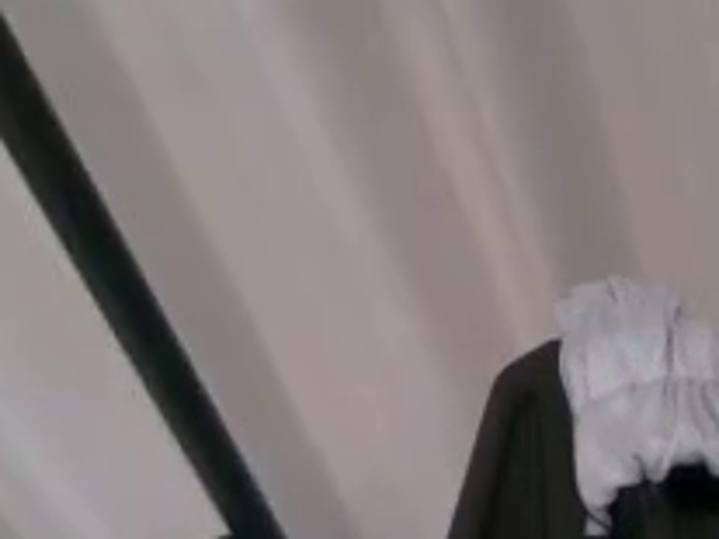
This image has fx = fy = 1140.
**What's the distance from my viewpoint to the point at (286, 119)?**
109.2 cm.

**Need the closer of the point at (362, 474) and the point at (234, 12) to the camera.**
The point at (234, 12).

**Work out how far the point at (286, 370) is from the camera's viewpoint.**
124.9 cm.

**Camera-to-point at (241, 92) range?**
108.3 cm.

